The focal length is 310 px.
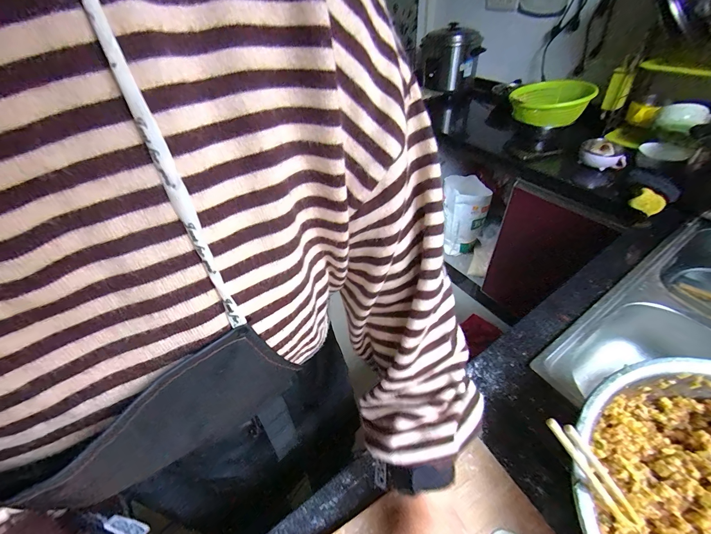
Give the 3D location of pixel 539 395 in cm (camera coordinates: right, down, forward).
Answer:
(27.9, 19.6, 47.1)

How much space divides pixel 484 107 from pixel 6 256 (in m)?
1.517

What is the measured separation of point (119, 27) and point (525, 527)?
534 millimetres

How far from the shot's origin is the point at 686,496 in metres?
0.339

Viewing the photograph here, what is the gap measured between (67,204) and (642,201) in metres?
1.035

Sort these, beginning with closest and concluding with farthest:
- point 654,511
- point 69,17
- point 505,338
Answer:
1. point 69,17
2. point 654,511
3. point 505,338

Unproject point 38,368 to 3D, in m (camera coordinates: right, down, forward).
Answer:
(-0.141, 0.045, 0.138)

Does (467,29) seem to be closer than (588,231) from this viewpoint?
No

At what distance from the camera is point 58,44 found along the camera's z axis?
105 millimetres

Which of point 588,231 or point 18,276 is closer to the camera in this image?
point 18,276

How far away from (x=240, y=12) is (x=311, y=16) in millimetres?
30

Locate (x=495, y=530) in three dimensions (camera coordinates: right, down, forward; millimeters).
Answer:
(162, 304, 358)

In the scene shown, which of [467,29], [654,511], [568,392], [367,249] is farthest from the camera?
[467,29]

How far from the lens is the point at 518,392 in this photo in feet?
1.581

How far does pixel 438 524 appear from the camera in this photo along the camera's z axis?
0.311 meters

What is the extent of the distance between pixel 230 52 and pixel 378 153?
8.7 cm

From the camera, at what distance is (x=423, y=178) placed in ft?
0.760

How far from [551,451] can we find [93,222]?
1.782ft

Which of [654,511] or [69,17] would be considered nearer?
[69,17]

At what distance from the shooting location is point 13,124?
0.104 metres

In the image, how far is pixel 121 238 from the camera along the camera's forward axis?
0.137 metres

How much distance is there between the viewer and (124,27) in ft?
0.364

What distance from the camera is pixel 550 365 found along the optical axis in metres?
0.508
